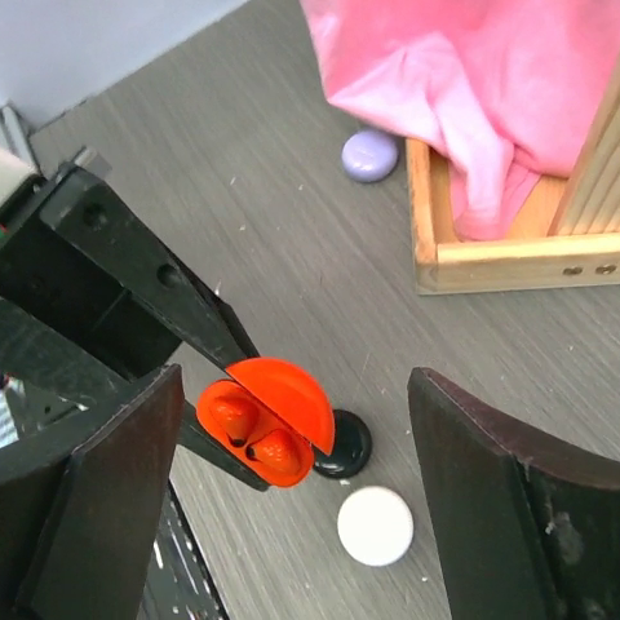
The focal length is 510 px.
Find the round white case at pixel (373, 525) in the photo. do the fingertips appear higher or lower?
The fingertips are higher in the photo.

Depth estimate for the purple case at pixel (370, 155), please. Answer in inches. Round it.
Maybe 17 inches.

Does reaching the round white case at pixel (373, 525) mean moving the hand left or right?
Going by the photo, right.

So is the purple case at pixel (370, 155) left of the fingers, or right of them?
Pretty sure it's right.

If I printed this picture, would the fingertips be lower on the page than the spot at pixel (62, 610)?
No.

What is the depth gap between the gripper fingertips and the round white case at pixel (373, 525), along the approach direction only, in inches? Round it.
Around 1 inch to go.

